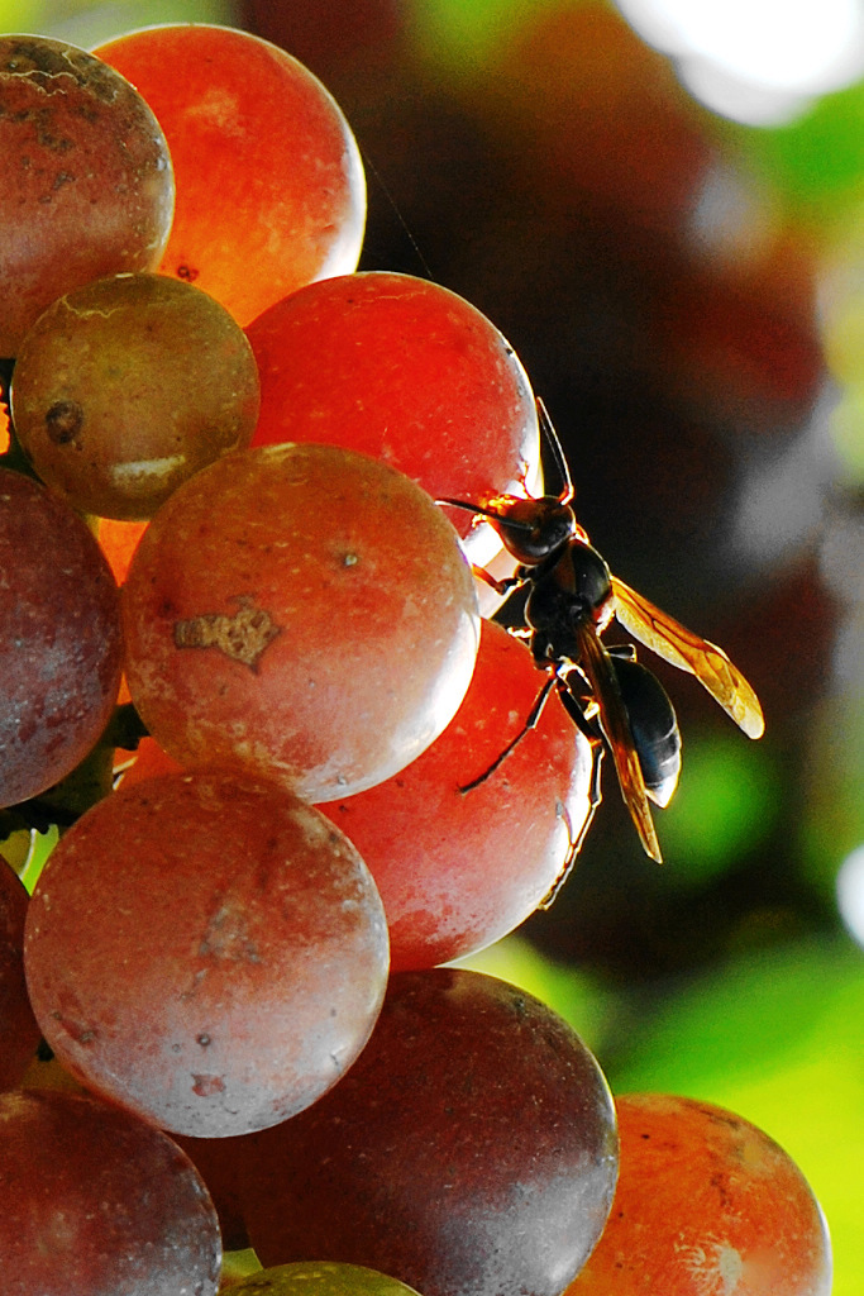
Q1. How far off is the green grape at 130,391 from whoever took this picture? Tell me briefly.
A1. Around 10.2 cm.

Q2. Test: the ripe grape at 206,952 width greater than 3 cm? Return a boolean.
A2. False

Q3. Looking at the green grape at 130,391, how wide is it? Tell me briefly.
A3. It's about 1.3 cm across.

